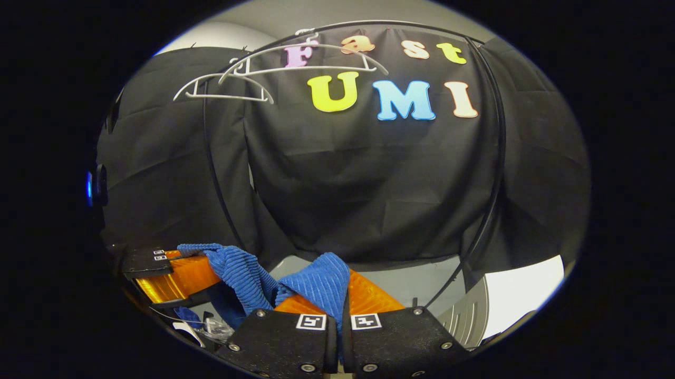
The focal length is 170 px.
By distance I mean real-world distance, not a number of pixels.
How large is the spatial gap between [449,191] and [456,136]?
375 millimetres

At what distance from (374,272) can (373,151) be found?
34.19 inches

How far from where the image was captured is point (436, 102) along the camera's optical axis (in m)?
0.72

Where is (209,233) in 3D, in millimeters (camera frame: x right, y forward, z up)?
(-671, 663, -239)

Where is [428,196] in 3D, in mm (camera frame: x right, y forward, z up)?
(523, 883, -17)

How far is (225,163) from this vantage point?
78.2cm

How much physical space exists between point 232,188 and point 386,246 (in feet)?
3.33

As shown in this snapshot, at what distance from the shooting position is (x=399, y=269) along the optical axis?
98.3 cm

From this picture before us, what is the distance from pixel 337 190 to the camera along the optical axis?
95.8 cm

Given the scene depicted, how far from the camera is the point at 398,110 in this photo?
2.612 feet

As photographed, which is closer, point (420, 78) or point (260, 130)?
point (420, 78)

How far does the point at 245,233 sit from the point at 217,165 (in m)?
0.47

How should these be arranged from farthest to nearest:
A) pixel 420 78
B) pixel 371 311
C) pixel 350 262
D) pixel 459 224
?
1. pixel 350 262
2. pixel 459 224
3. pixel 420 78
4. pixel 371 311

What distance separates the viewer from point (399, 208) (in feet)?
3.06

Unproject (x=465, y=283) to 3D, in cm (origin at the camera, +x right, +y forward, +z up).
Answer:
(82.9, 70.5, -67.0)

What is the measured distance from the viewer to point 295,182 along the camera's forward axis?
977 mm

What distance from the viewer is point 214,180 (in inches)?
19.96

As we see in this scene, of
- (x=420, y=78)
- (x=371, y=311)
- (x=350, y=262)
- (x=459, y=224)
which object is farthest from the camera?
(x=350, y=262)

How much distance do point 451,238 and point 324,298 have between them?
47.06 inches

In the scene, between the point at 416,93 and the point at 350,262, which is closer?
the point at 416,93

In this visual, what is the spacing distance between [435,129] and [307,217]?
97.7 centimetres

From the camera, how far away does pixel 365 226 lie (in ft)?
3.26
